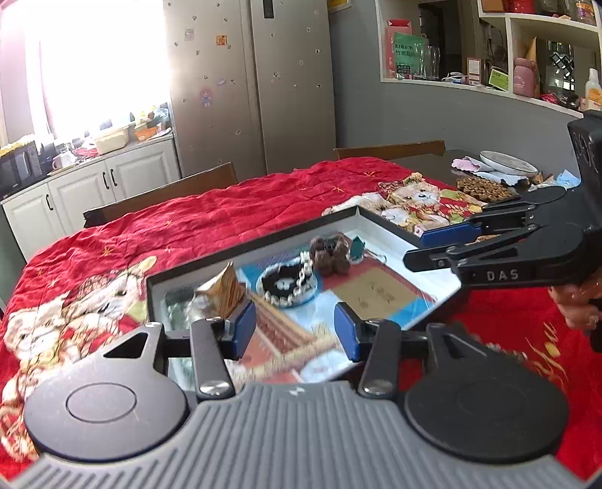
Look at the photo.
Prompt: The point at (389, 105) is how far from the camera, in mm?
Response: ~1258 mm.

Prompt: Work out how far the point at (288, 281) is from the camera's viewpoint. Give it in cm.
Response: ~32.1 cm.

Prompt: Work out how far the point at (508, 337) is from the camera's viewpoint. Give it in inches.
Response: ~8.9 in.

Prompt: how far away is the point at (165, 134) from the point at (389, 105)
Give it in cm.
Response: ~134.7 cm.

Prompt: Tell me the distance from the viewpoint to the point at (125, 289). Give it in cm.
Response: ~34.1 cm.

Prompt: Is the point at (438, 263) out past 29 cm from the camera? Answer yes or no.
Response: No.

